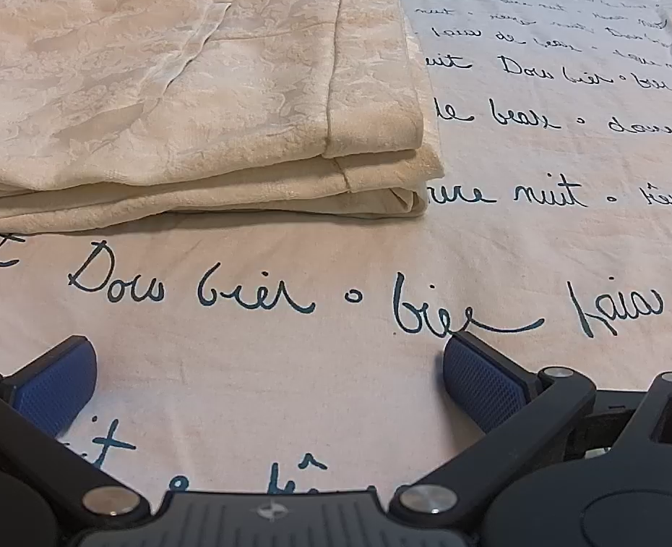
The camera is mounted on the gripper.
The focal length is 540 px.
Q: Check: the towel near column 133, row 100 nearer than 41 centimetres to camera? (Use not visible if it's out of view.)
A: Yes.
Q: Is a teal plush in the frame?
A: No.
